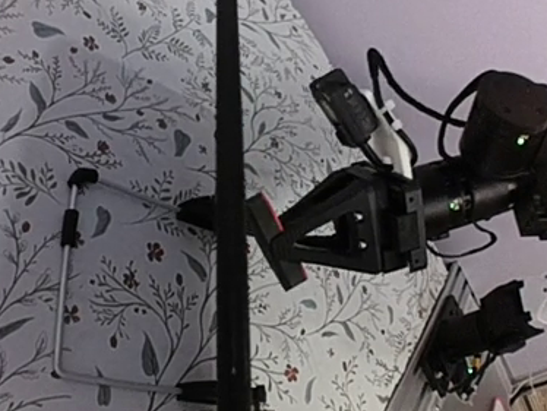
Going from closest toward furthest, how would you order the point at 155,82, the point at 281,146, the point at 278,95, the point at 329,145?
1. the point at 155,82
2. the point at 281,146
3. the point at 278,95
4. the point at 329,145

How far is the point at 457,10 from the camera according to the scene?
744mm

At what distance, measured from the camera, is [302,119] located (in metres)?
0.651

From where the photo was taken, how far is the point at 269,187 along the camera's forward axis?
0.528 meters

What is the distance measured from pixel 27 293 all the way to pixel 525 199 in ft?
1.219

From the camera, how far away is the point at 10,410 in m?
0.243

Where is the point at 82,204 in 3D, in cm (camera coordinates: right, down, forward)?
(-13.8, 0.0, 34.4)

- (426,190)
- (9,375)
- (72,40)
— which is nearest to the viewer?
(9,375)

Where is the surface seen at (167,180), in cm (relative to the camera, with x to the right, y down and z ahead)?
(-9.1, -2.1, 41.9)

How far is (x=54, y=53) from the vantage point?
0.377 metres

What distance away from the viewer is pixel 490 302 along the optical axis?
2.085 feet

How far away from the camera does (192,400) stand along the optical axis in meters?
0.342

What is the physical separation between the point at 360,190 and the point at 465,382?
1.582 ft

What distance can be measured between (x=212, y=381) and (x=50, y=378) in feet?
0.433

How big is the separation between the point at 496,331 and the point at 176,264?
1.484 ft

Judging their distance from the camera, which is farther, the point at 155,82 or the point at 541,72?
the point at 541,72

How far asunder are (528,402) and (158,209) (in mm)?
920

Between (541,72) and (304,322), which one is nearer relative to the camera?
(304,322)

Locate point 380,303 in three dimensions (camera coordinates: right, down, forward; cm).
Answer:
(13.4, 12.2, 60.4)

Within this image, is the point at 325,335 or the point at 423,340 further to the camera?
the point at 423,340

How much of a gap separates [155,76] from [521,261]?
707mm

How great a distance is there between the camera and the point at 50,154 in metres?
0.338

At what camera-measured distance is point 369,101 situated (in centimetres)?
34.0
